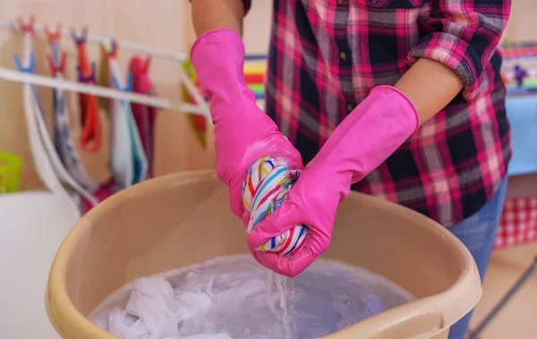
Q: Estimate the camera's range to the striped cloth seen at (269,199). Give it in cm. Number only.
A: 102.1
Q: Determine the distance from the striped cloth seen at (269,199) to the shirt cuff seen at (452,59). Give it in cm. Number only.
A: 28.3
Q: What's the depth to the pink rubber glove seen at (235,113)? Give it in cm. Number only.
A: 112.3
